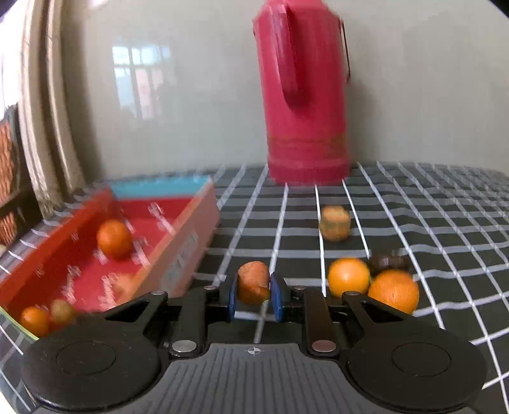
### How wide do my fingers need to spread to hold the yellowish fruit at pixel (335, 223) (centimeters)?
3.4

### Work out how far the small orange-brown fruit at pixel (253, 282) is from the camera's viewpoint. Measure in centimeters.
12.6

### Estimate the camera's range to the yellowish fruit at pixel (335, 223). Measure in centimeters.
23.0

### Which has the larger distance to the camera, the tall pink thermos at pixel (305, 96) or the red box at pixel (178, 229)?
tall pink thermos

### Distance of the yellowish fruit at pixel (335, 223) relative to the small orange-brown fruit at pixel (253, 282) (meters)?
0.136

